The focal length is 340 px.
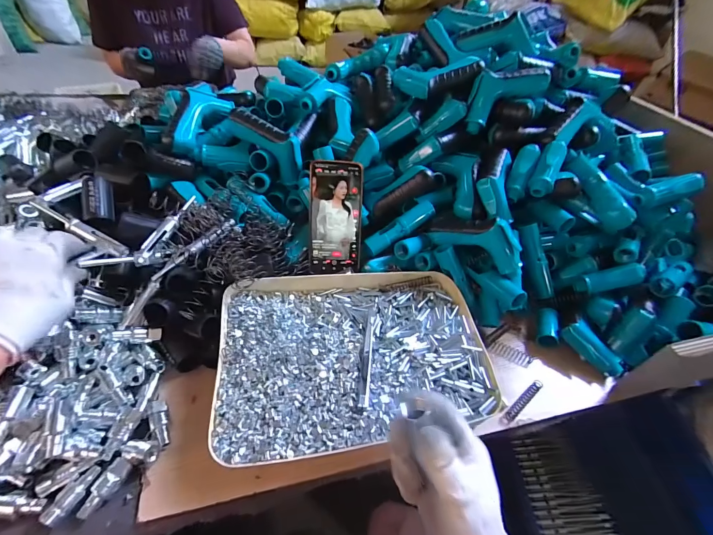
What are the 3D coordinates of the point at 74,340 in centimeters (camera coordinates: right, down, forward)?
(-32.9, 8.6, 39.2)

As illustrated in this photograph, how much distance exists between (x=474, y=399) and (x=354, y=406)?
0.141 meters

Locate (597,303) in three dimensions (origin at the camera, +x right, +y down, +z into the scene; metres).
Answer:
(0.359, 0.054, 0.499)

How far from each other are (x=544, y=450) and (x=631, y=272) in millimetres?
361

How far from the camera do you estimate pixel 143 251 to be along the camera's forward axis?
41.0 centimetres

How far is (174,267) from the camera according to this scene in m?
0.434

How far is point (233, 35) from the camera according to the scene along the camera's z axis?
49.38 inches

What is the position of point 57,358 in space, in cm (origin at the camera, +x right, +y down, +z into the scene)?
(-33.7, 10.3, 37.9)

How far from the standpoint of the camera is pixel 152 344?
1.413 ft

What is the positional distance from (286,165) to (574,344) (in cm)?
51.5

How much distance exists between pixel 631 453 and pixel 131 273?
0.863 metres

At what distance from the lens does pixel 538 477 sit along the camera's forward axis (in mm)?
601

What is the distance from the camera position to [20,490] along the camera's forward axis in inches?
12.93

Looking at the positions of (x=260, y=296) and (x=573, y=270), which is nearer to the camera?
(x=260, y=296)

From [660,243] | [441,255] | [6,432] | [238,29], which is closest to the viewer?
[6,432]

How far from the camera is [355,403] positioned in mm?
369

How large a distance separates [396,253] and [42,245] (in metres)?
0.418

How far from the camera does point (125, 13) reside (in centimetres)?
116.7

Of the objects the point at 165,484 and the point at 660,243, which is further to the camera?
the point at 660,243

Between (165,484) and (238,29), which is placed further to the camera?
(238,29)

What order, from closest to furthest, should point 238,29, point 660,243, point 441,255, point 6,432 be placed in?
1. point 6,432
2. point 441,255
3. point 660,243
4. point 238,29

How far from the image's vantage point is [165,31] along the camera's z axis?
116.9 cm

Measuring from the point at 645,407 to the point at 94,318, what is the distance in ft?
2.720
